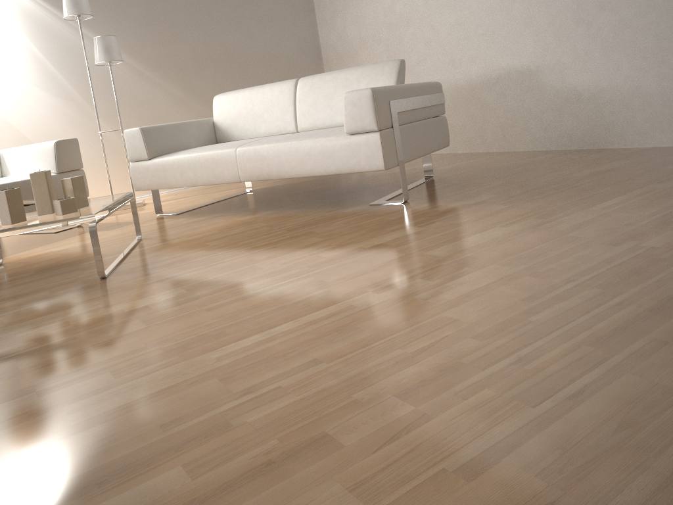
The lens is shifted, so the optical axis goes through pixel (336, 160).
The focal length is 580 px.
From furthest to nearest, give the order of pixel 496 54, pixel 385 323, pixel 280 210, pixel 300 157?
pixel 496 54 → pixel 280 210 → pixel 300 157 → pixel 385 323

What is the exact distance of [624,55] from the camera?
3.44m

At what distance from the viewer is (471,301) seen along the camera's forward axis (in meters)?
1.38

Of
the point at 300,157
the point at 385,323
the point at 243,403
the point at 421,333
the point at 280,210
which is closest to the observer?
the point at 243,403

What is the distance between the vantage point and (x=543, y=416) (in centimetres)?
87

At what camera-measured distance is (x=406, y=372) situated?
107 cm

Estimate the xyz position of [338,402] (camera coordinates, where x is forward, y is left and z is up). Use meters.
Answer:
(1.00, 0.00, -0.42)

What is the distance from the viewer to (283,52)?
5.84 metres

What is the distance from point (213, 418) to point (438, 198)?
76.9 inches

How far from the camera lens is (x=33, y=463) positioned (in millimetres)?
956

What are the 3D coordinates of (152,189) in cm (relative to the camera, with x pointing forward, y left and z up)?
(352, 113, -18)

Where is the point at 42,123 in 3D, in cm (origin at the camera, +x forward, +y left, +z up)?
(462, 236, 29)

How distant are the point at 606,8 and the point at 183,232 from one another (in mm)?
2795

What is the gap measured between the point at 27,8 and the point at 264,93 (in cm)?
227

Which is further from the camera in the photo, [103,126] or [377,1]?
[377,1]

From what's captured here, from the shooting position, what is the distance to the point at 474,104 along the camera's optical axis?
14.7ft

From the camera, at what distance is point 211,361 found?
126cm

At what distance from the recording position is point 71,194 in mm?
2455

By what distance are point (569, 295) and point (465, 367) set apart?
405 millimetres

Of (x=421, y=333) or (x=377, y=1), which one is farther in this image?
(x=377, y=1)

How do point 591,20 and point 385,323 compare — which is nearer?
point 385,323

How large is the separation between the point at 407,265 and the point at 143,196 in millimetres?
3803

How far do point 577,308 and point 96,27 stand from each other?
4.65 metres
